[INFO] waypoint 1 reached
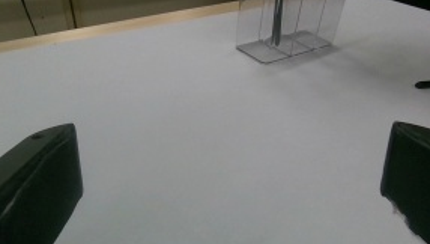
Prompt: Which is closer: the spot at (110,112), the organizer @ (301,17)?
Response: The spot at (110,112).

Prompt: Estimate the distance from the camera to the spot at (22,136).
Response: 25.7 cm.

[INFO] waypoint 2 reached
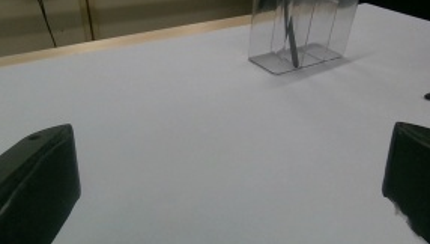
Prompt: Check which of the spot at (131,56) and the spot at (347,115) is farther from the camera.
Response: The spot at (131,56).

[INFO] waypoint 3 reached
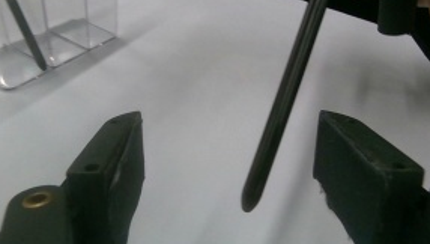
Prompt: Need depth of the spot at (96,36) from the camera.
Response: 29.6 cm.

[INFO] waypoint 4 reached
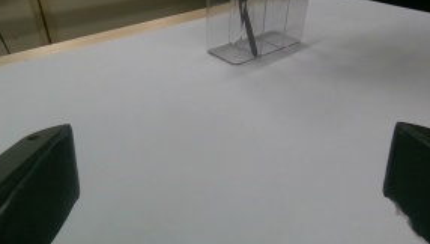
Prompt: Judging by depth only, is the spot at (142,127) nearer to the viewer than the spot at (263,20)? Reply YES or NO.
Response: YES.

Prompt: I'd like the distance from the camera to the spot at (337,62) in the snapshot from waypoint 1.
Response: 39.8 cm.

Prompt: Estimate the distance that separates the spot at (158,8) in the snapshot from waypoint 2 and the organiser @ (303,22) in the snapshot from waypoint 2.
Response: 133.2 cm.

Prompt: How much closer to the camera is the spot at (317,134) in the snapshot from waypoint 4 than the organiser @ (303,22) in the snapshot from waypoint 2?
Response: 9.2 cm.

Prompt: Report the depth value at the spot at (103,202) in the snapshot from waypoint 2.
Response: 22.3 cm.

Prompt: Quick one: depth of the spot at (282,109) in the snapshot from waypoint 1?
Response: 31.2 cm.

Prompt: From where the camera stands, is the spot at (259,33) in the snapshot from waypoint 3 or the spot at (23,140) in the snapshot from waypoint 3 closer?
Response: The spot at (23,140) in the snapshot from waypoint 3.

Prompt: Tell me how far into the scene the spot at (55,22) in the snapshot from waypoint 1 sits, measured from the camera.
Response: 136.6 cm.

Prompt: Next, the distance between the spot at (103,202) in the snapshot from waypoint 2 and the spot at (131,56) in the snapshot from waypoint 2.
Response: 25.1 cm.

